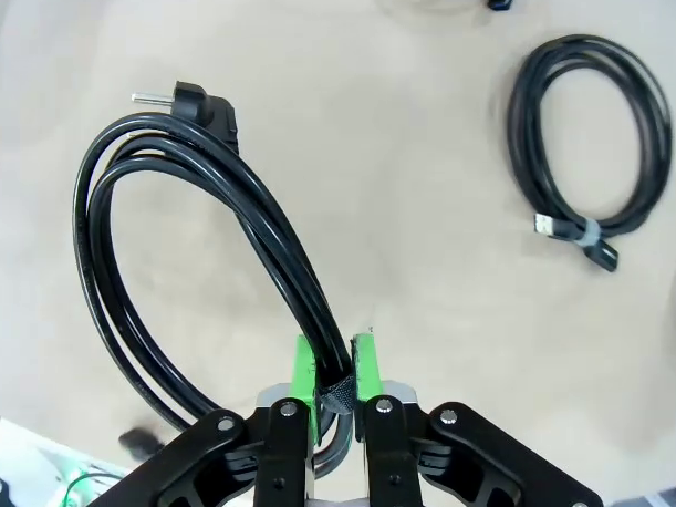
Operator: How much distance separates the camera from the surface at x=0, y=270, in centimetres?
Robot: 25.0 cm.
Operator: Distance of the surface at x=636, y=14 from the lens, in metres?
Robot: Roughly 0.222 m.
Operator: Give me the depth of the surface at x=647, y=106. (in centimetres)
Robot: Approximately 23.0 cm.
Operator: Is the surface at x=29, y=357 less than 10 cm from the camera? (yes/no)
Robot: No.
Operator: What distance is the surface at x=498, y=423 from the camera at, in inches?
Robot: It's 10.9 in away.
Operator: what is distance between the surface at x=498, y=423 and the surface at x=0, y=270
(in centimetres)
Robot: They're about 42.4 cm apart.
